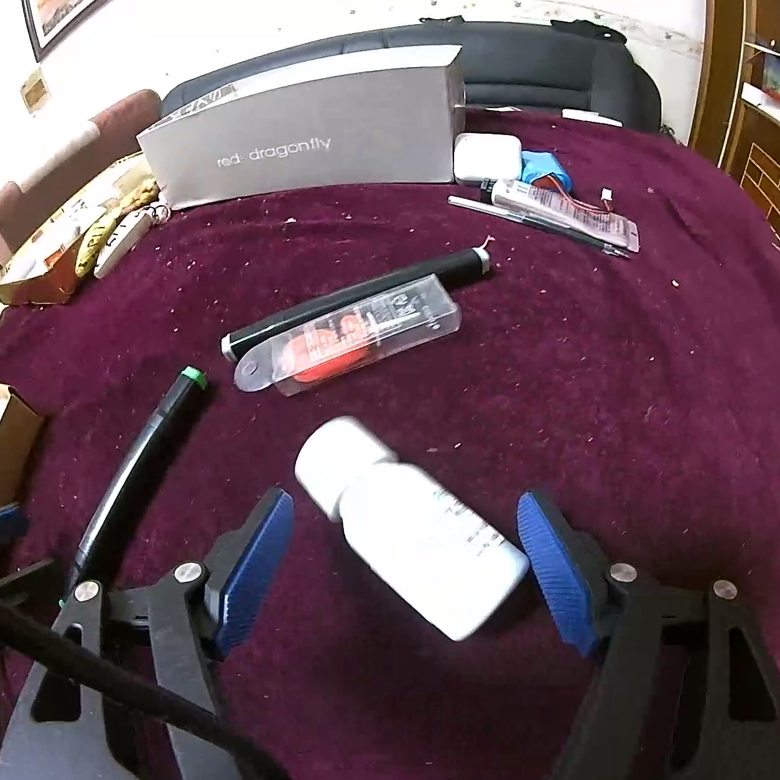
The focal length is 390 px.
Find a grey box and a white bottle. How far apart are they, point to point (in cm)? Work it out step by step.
Grey box: at (365, 116), depth ≈ 21.5 cm
White bottle: at (430, 548), depth ≈ 9.6 cm
Gap in the image plane ≈ 23.9 cm
Depth gap = 21.5 − 9.6 = 11.9 cm
Total distance = √(gap in the image plane² + depth gap²) = √(23.9² + 11.9²) = 26.7 cm
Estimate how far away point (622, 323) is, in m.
0.172
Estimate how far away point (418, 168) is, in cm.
24.8
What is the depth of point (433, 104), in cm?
20.1
